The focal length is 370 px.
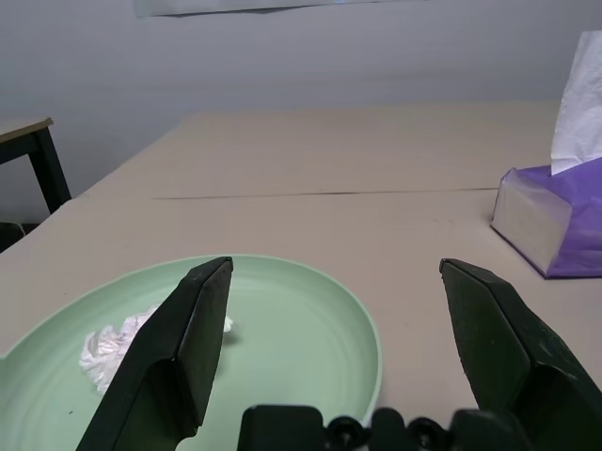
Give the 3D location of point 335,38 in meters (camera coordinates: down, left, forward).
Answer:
(-0.618, -0.111, 1.203)

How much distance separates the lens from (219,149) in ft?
2.114

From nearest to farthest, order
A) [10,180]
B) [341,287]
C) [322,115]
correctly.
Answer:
[341,287] < [322,115] < [10,180]

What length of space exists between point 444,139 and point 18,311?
2.082 ft

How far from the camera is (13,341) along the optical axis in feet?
0.762

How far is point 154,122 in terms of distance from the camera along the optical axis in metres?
1.387

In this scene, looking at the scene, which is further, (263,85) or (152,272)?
(263,85)

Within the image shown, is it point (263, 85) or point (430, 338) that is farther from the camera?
point (263, 85)

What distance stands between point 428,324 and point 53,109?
1.624 m

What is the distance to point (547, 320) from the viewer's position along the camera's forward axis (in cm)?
23.6

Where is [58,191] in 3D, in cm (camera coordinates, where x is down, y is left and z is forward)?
(-10.3, 70.9, 107.0)

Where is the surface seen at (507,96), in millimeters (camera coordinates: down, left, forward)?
(-453, -715, 1273)

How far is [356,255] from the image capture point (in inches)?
12.44

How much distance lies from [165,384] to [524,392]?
0.073m

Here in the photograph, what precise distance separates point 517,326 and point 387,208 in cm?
32.6

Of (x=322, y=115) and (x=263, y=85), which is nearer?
(x=322, y=115)

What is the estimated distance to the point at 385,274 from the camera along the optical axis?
0.289 metres

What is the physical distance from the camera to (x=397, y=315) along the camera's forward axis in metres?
0.246

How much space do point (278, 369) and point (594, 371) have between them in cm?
17.2

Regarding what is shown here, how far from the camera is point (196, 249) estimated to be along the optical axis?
0.332 meters

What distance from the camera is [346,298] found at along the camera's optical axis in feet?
0.718

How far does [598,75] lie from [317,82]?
1.095m

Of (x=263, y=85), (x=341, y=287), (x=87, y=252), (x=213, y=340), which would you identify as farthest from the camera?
(x=263, y=85)
